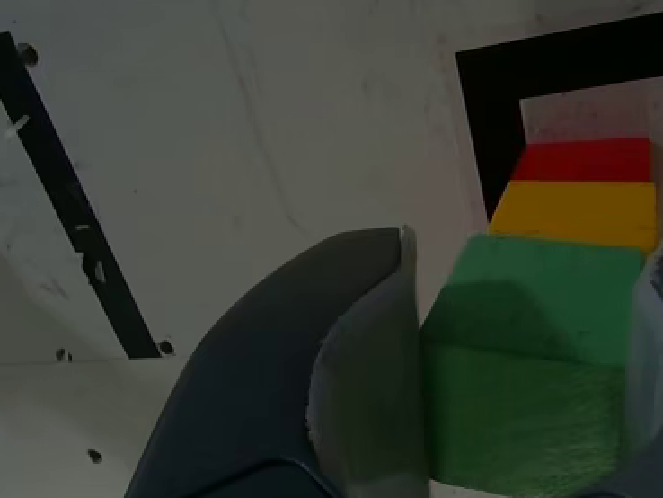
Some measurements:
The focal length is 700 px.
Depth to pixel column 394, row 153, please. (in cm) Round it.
25
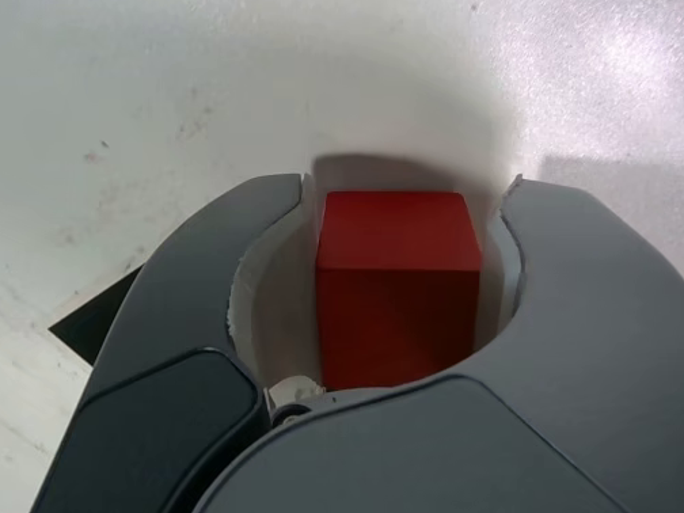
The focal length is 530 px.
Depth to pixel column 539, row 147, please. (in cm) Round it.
15
